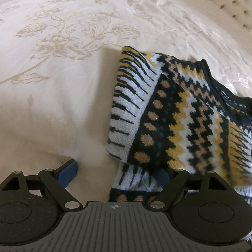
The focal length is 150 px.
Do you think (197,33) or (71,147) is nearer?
(71,147)

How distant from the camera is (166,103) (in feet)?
0.550

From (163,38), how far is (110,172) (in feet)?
0.861

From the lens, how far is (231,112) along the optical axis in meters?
0.213

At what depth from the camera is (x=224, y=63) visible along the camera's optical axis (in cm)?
29.1

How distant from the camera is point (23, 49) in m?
0.152

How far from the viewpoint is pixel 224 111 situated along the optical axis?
20.6cm

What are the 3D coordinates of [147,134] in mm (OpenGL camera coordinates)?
(22, -9, -145)

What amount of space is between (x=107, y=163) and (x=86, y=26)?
0.227m

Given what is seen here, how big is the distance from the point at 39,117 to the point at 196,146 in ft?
0.584

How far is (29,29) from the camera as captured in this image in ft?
0.564

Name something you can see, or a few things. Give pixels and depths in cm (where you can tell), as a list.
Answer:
- knitted sweater (189, 120): 16.7 cm
- tufted headboard (240, 11)
- cream bedspread (38, 96): 13.4 cm

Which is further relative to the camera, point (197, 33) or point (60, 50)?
point (197, 33)

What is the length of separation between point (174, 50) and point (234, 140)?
0.615ft

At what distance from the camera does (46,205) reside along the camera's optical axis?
52mm

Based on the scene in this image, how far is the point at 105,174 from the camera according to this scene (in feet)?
0.422

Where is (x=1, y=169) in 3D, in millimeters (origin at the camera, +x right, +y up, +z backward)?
(-121, -43, -96)

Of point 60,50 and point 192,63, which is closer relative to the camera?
point 60,50
